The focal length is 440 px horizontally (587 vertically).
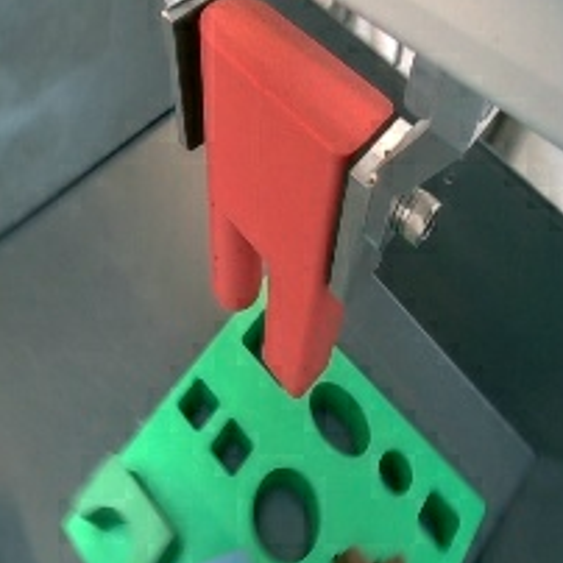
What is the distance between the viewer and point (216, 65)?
131mm

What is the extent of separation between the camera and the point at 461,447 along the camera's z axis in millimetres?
415

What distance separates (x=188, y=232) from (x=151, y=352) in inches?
4.48

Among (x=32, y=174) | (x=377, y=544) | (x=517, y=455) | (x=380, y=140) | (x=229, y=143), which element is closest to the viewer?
(x=380, y=140)

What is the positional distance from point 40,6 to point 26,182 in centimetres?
14.9

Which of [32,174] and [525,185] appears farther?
[32,174]

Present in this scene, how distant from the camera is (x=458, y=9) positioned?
6.8 centimetres

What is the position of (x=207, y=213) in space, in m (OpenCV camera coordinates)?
(-0.086, -0.059, 0.497)

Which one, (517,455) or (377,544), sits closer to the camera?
(377,544)

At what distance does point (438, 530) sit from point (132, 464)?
251 mm

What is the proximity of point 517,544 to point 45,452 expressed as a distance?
0.41 m

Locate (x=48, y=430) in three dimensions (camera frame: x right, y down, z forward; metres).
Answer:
(-0.216, 0.104, 0.388)

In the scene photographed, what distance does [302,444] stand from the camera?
353 millimetres

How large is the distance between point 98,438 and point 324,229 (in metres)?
0.34

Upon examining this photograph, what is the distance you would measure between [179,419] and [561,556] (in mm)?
300

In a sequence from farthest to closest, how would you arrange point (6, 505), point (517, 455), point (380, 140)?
1. point (517, 455)
2. point (6, 505)
3. point (380, 140)

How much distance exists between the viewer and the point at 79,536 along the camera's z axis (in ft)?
1.02

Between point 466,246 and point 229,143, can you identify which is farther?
point 466,246

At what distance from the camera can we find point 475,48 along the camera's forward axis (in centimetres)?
6.9

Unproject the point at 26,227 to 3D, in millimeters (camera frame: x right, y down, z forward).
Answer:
(-290, -46, 472)

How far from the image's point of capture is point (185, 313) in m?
0.45

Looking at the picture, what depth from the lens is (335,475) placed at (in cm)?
34.6

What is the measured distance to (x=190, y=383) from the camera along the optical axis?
1.199 feet
